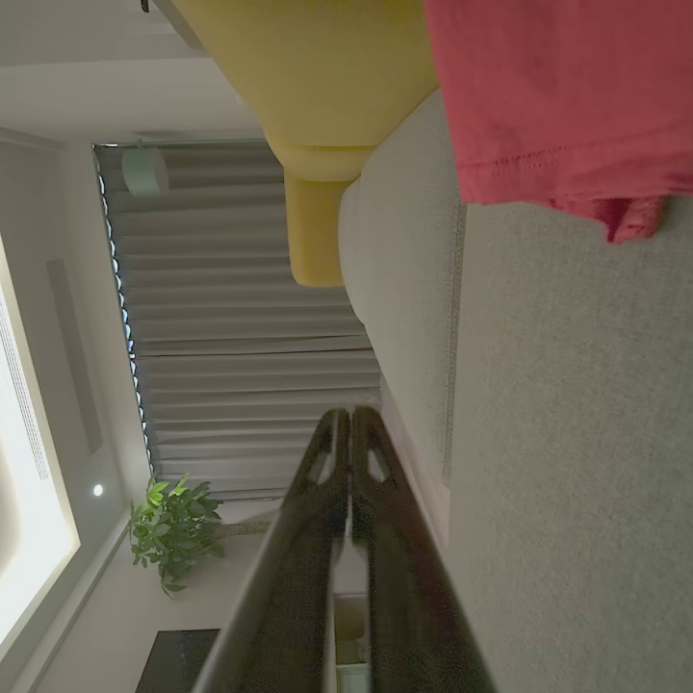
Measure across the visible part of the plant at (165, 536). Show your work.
Physical span ≈ 60.2 cm
Edges: (131, 542), (217, 529)
Apparent span = sqrt((217 - 131)^2 + (542 - 529)^2) = 87 px
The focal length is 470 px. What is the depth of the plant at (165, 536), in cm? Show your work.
Distance from the camera = focal length * physical span / apparent span = 470 * 60.2 / 87 = 325.2 cm
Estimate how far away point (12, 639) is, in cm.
266.7
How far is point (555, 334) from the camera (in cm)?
21.6
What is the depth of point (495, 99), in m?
0.17
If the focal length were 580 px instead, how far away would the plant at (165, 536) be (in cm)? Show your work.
Distance from the camera = focal length * physical span / apparent span = 580 * 60.2 / 87 = 401.3 cm
